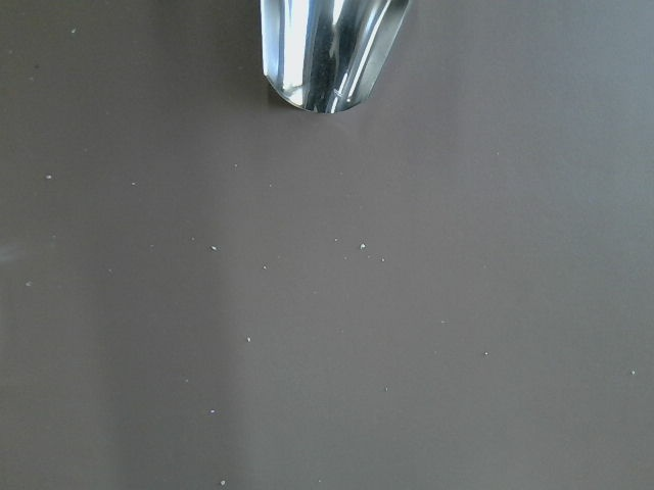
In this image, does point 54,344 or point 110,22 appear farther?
point 54,344

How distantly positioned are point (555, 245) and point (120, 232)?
30.7 centimetres

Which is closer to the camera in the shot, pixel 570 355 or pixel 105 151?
pixel 105 151

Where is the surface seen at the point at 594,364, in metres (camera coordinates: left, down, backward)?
(-0.200, 0.091, -0.354)

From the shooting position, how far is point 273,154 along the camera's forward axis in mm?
323

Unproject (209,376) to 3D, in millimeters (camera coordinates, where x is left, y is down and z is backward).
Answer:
(85, 96, -340)

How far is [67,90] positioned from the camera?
31.1cm

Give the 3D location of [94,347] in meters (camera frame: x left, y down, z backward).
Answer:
(0.165, 0.073, -0.333)

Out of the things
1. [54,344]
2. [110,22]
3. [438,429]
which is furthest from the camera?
[438,429]

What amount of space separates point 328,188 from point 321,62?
0.268ft

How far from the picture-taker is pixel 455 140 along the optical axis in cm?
32.8

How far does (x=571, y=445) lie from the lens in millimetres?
361

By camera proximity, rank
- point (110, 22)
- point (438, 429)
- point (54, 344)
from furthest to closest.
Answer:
point (438, 429)
point (54, 344)
point (110, 22)

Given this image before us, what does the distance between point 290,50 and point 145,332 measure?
215 millimetres

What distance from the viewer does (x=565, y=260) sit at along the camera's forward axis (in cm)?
34.3

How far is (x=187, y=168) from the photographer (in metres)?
0.321

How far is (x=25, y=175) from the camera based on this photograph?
31.6 centimetres

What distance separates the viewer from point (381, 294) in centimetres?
33.9

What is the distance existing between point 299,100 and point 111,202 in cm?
14.5

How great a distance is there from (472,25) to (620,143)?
135 millimetres

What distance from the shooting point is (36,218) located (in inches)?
12.60

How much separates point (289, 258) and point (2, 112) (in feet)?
0.698

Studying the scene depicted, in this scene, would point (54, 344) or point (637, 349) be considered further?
point (637, 349)
